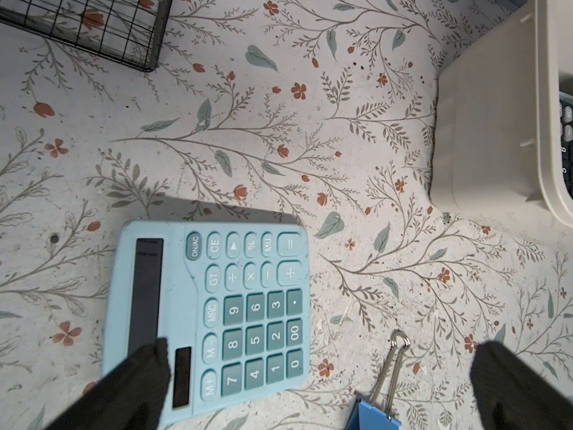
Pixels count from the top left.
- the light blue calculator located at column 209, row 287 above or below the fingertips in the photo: above
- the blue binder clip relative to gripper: 4.7 cm right, 21.0 cm down, 8.9 cm forward
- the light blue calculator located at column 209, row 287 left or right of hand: left
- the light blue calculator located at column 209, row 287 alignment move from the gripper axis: 7.5 cm left, 7.9 cm down
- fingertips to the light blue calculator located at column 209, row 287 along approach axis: 10.7 cm
